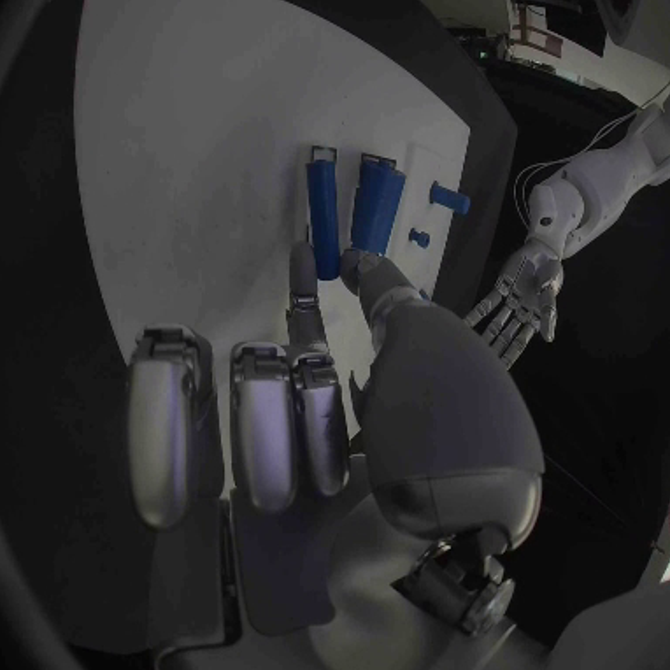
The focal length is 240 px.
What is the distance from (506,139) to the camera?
14.88 inches

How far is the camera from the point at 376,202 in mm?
140

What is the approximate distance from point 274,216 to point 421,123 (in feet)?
0.541

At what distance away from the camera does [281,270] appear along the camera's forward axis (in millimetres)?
151

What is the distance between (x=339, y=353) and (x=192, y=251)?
0.516ft

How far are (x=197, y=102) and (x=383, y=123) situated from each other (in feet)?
0.444

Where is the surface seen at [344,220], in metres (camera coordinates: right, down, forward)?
(0.006, -0.063, 0.152)

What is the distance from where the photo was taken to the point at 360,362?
0.901 feet

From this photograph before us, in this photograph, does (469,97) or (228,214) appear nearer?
(228,214)

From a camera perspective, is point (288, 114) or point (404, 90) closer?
point (288, 114)

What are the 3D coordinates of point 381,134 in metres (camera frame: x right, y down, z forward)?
(0.035, -0.126, 0.156)

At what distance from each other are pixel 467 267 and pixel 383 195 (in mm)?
420

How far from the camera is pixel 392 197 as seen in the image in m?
0.141

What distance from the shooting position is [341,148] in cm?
14.0

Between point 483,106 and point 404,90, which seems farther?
point 483,106

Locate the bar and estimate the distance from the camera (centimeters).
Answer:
(320, 199), 11.8 centimeters

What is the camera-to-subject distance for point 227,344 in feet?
0.470

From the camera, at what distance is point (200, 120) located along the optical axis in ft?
0.268
